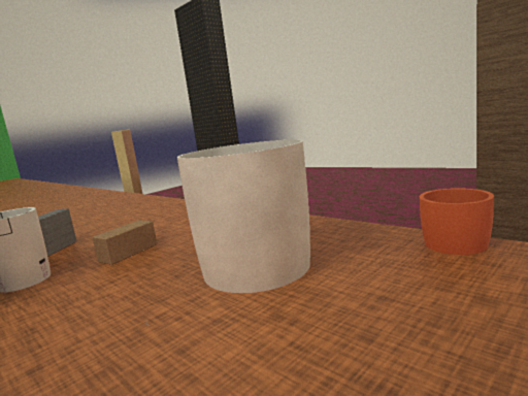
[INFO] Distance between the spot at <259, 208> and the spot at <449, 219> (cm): 13.9
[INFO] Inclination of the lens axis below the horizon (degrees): 12
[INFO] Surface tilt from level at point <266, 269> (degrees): 85
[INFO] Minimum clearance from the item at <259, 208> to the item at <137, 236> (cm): 9.4
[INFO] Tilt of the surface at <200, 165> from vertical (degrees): 0
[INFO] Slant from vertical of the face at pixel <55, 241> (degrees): 0
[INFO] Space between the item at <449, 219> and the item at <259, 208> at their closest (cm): 8.8
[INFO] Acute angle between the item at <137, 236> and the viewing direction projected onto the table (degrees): 35
